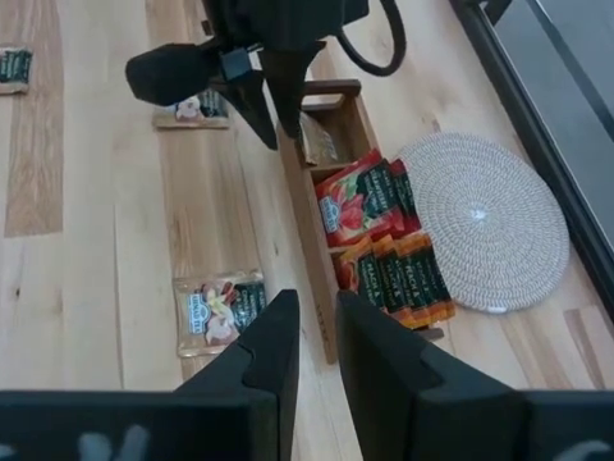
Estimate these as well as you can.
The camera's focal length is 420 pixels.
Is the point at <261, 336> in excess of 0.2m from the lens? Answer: No
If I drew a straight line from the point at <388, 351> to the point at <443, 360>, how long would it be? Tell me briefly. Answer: Just about 0.009m.
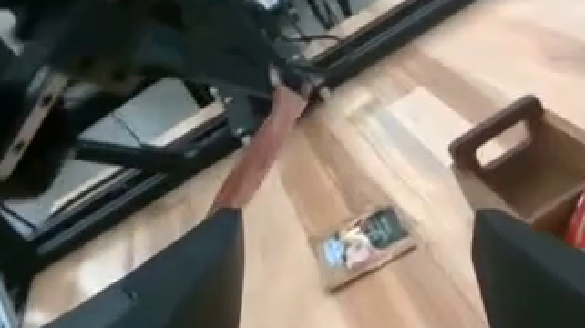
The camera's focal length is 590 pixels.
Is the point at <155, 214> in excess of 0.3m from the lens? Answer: Yes
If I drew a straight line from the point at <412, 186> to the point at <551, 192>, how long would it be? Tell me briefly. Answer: Just about 0.118m.
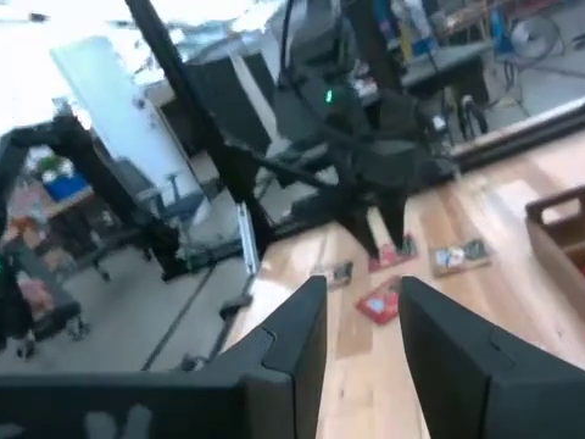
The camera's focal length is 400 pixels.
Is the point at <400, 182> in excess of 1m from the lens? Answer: No
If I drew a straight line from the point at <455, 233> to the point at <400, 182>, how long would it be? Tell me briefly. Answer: Just about 0.176m.
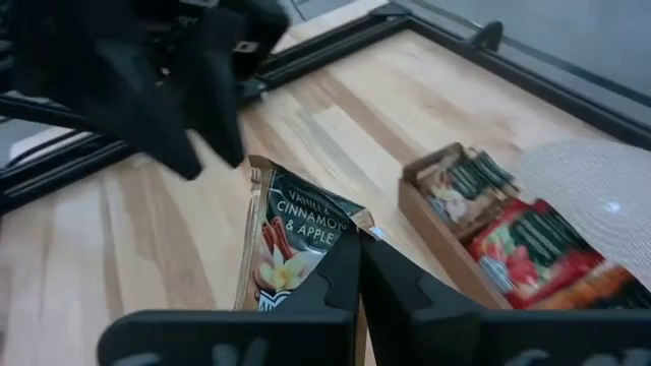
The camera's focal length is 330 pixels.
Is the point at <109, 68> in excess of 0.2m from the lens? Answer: No
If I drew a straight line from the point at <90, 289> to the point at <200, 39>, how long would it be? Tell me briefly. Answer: Just about 0.343m.
